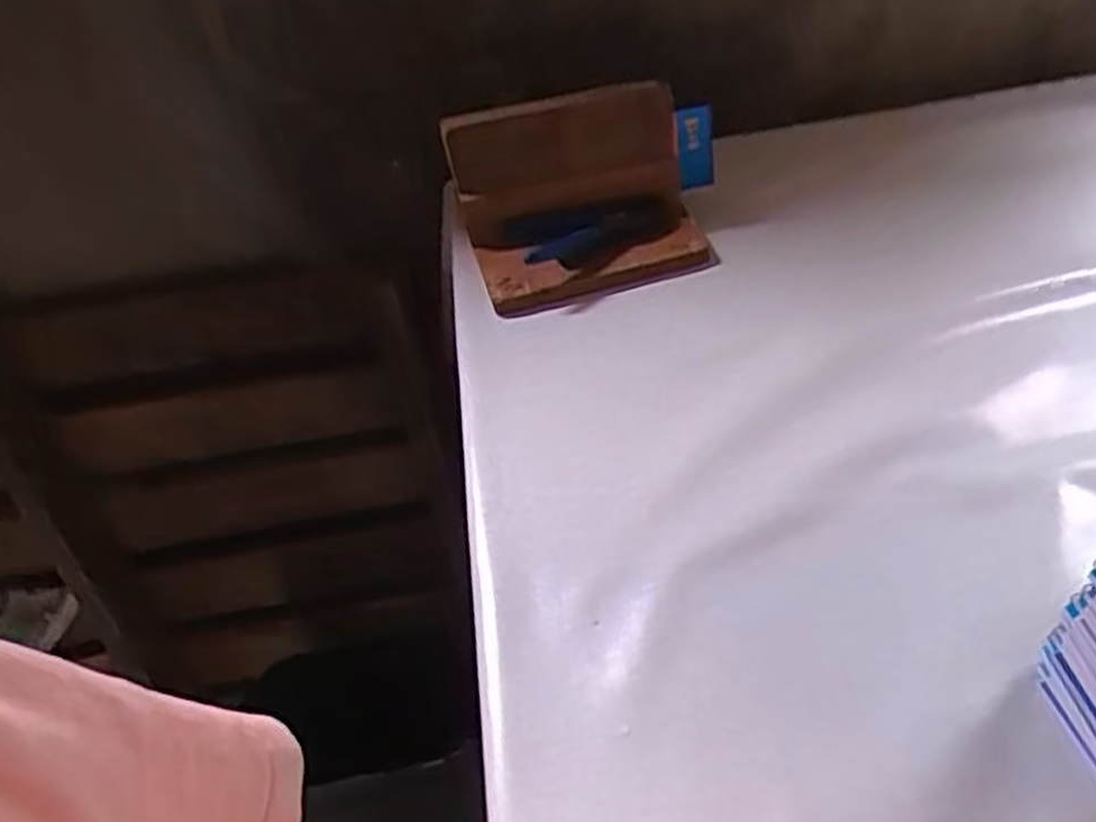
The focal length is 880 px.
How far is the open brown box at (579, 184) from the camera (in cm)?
80.4
